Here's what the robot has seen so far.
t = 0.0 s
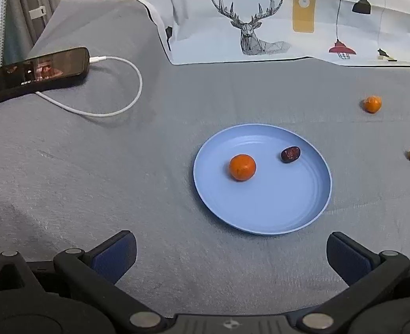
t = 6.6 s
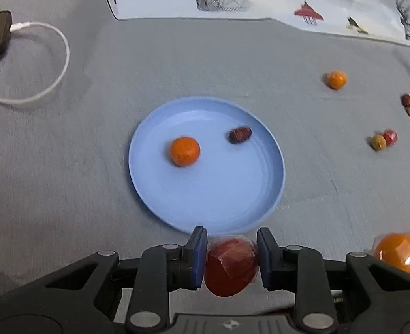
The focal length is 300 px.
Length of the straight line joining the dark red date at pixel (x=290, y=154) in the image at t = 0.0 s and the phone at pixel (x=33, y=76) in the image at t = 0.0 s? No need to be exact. around 15 in
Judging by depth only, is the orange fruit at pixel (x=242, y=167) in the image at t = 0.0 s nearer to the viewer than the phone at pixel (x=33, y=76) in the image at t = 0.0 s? no
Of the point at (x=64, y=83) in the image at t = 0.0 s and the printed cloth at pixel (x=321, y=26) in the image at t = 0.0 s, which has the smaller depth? the point at (x=64, y=83) in the image at t = 0.0 s
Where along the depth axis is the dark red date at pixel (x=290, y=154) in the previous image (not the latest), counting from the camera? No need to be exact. around 17 in
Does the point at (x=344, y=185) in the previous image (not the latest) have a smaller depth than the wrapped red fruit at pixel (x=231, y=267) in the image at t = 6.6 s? no
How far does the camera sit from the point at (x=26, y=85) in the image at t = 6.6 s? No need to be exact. around 10 in
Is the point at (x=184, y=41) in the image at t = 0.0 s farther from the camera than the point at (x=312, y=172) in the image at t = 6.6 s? yes
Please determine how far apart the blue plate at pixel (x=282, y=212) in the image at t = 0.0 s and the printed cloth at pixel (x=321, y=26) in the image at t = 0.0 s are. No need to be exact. around 22 in
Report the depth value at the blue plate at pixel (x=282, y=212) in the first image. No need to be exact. around 15 in
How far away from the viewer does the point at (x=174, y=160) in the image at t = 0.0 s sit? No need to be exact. around 17 in
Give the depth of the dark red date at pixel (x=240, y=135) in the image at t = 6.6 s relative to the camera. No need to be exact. around 16 in
